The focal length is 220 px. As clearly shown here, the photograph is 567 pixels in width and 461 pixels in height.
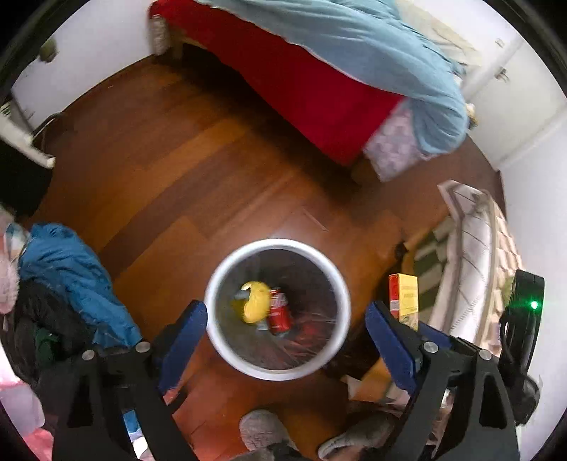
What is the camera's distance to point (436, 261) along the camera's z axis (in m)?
0.461

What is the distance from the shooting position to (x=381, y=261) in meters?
0.746

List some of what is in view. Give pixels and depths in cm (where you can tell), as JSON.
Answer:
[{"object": "blue jacket", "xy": [67, 277]}, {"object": "yellow banana peel", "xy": [255, 301], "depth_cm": 49.9}, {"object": "white-rimmed trash bin", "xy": [338, 279], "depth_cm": 38.7}, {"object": "red can", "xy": [279, 314], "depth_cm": 51.3}]

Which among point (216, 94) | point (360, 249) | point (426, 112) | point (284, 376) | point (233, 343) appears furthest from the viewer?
point (216, 94)

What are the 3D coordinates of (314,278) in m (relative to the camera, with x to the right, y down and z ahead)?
(0.059, 0.075, 0.434)

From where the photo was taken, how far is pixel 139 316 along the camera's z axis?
19.66 inches

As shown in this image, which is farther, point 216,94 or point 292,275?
point 216,94

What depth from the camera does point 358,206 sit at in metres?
0.794

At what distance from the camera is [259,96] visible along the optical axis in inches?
34.31

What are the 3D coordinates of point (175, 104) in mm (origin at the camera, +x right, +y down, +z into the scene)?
(-503, -624, 758)

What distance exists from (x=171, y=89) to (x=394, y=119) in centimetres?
101.7

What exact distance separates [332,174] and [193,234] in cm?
55.7

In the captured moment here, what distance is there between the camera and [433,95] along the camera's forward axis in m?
0.344

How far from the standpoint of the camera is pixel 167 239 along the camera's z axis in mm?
591

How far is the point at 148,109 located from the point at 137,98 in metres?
0.162

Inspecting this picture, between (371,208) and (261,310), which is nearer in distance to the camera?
(261,310)

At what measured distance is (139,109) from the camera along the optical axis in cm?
71.1

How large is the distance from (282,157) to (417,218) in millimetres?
665
